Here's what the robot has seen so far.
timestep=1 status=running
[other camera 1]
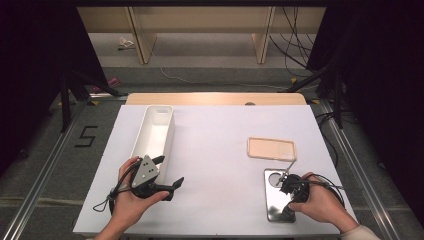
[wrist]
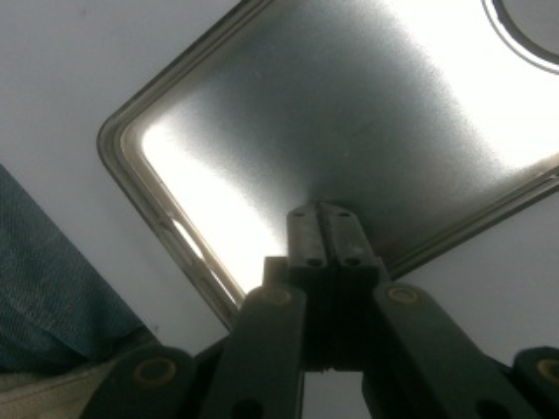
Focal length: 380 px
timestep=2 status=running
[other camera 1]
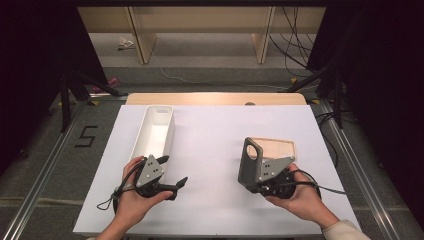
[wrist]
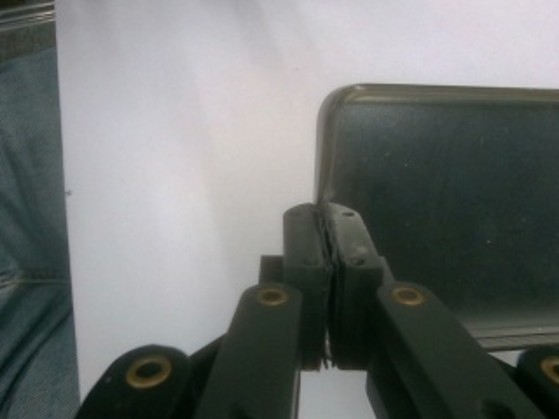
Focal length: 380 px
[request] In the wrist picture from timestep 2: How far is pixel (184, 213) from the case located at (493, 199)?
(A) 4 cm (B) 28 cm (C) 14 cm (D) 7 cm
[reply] C
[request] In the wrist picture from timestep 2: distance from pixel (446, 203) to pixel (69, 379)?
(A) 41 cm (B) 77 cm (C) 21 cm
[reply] C
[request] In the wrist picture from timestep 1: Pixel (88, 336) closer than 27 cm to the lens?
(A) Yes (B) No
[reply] A
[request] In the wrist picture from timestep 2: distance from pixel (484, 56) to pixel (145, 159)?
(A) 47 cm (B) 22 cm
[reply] B
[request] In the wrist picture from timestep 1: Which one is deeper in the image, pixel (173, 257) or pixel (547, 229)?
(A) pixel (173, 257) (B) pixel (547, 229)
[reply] A
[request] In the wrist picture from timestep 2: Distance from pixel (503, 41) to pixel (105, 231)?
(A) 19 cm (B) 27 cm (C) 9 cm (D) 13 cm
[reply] B
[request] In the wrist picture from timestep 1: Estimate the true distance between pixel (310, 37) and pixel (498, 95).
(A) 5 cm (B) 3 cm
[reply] A
